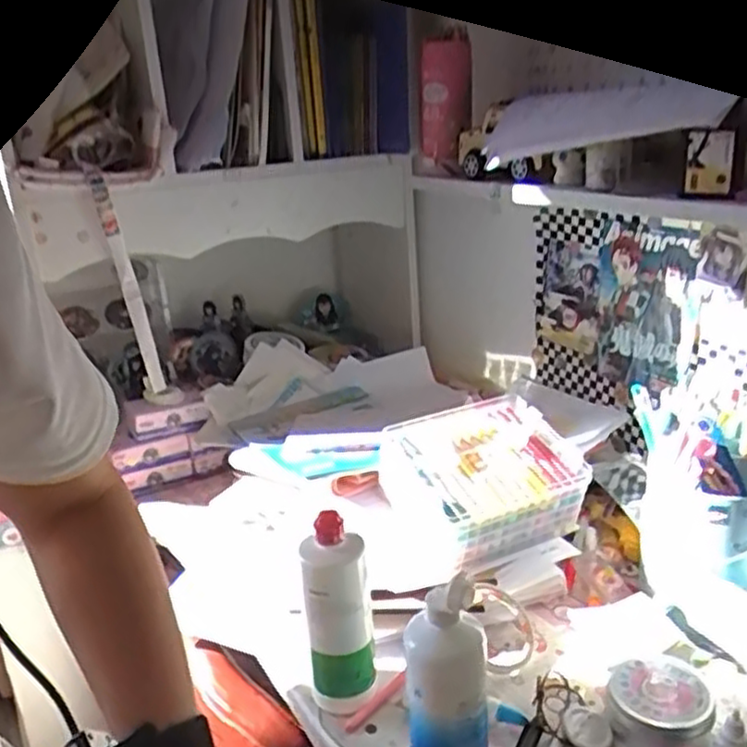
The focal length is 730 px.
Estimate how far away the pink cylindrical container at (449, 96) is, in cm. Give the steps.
Endpoints: (451, 28), (450, 163)
Real span ~ 17.4 cm
Apparent span = sqrt((451 - 450)**2 + (163 - 28)**2) = 135 px
Distance from the camera = focal length * real span / apparent span = 730 * 17.4 / 135 = 94.1 cm
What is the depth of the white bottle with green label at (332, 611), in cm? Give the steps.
Endpoints: (325, 509), (348, 714)
Real span ~ 17.4 cm
Apparent span = sqrt((348 - 325)**2 + (714 - 509)**2) = 206 px
Distance from the camera = focal length * real span / apparent span = 730 * 17.4 / 206 = 61.7 cm
